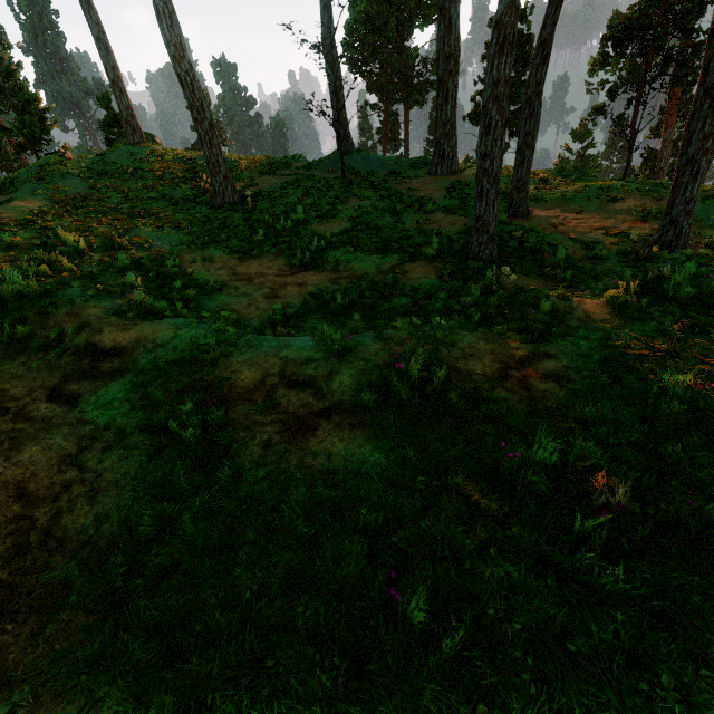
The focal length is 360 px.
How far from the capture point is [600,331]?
193 inches

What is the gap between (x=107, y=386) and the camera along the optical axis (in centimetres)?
465

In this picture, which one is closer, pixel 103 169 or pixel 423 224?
pixel 423 224

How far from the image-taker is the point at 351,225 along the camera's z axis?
12789mm

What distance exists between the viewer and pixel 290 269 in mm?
10953

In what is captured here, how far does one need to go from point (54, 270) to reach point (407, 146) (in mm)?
59086

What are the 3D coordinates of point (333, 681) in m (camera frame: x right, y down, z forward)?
(-0.13, 1.77, 1.95)

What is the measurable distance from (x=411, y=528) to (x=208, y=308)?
7.84 meters

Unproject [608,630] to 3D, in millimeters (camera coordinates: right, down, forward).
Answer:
(1431, 1558, 2031)

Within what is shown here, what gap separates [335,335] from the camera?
15.2ft

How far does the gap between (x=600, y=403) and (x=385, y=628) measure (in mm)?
3136

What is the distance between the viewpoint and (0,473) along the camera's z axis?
347 cm

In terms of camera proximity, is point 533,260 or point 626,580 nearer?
point 626,580

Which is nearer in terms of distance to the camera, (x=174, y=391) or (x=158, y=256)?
(x=174, y=391)

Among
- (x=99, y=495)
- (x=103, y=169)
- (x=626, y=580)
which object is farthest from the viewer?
(x=103, y=169)

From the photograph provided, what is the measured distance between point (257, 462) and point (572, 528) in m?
2.70

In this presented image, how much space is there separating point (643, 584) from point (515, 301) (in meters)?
4.40

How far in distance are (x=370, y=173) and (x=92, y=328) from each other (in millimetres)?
17702

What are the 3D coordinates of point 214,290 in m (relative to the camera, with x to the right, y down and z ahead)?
(-3.88, -1.81, 9.73)

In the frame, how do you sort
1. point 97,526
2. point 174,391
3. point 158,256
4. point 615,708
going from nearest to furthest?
point 615,708 < point 97,526 < point 174,391 < point 158,256

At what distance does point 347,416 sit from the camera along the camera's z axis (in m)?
3.88

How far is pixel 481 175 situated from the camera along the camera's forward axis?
8.82m

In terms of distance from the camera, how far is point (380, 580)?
7.70 feet
